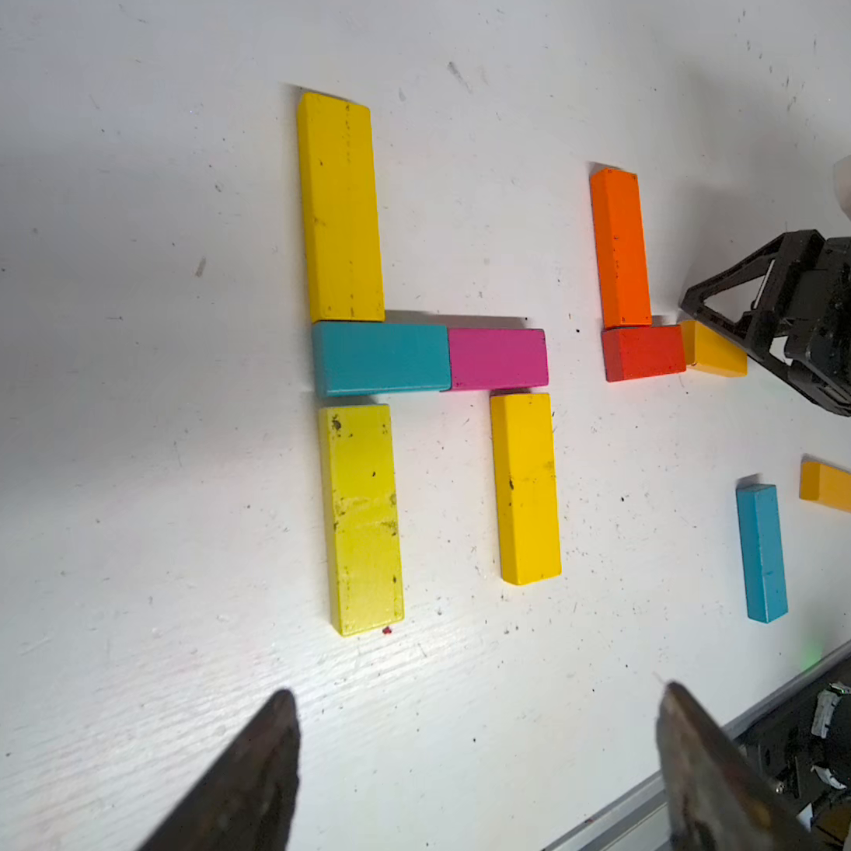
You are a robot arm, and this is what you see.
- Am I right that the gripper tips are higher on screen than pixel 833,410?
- no
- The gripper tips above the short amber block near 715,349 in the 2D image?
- no
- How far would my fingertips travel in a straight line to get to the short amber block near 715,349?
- around 31 centimetres
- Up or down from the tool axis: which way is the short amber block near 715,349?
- down
